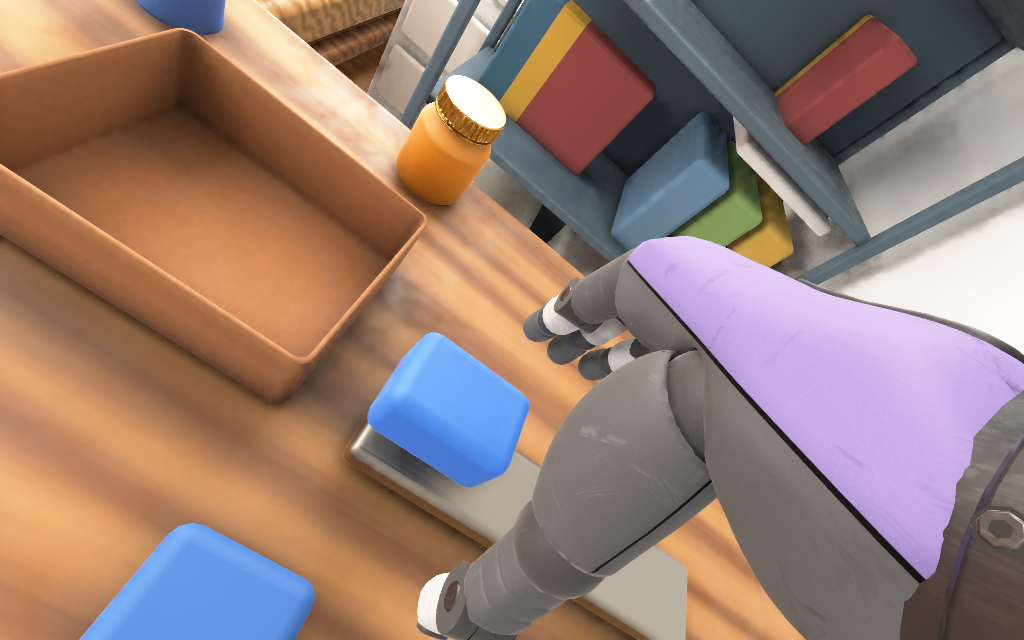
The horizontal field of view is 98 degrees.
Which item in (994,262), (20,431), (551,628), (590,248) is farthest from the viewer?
(590,248)

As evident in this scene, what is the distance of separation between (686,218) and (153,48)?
99.3 centimetres

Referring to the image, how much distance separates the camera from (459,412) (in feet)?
0.70

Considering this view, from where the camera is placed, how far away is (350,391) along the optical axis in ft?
0.92

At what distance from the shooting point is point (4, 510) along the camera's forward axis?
0.18 m

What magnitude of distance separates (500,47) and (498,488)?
3.441 ft

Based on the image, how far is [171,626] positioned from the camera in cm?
14.8

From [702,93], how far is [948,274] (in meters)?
0.69

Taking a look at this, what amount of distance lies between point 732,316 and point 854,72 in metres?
1.12

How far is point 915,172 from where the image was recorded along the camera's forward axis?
1019 mm

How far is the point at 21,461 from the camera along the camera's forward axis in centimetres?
18.8

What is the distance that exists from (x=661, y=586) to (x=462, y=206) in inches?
13.69

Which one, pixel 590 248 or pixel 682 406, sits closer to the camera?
pixel 682 406

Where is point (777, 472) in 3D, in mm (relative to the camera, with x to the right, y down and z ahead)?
(33, 19, 56)

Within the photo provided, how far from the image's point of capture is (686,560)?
1.233 ft

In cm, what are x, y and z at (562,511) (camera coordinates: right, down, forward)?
(1.0, 3.8, 8.8)

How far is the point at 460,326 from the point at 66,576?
0.800ft

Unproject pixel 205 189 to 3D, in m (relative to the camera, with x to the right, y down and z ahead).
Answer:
(-0.195, -0.083, 0.287)

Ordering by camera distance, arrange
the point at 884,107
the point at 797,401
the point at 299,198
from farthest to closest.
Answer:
1. the point at 884,107
2. the point at 299,198
3. the point at 797,401

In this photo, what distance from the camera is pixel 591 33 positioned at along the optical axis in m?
0.96

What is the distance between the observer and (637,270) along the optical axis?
11.6cm

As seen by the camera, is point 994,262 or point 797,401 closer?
point 797,401
